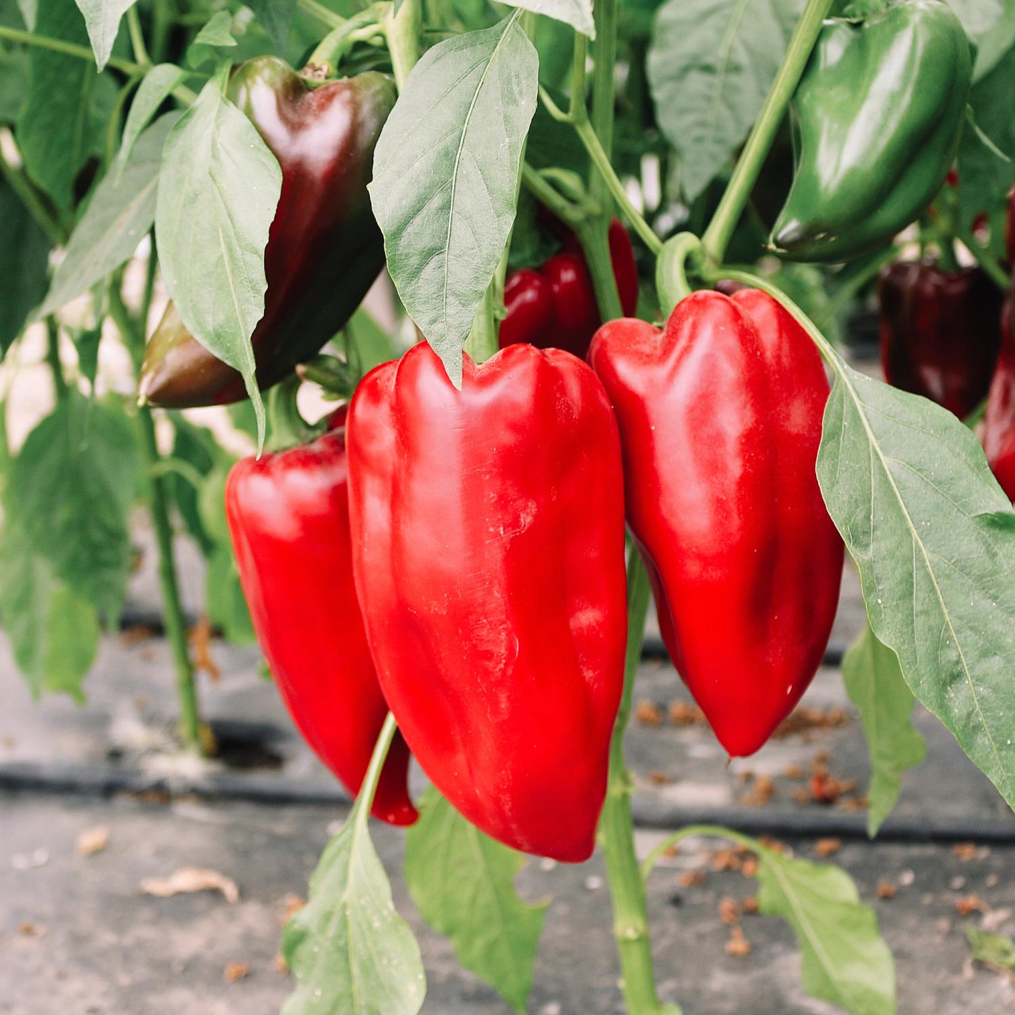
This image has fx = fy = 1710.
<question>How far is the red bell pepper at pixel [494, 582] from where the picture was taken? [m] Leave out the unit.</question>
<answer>0.502</answer>
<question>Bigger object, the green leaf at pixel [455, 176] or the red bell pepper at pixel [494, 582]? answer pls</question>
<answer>red bell pepper</answer>
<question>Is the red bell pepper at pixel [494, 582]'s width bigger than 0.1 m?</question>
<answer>No.</answer>
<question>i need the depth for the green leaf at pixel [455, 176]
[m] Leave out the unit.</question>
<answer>0.470</answer>
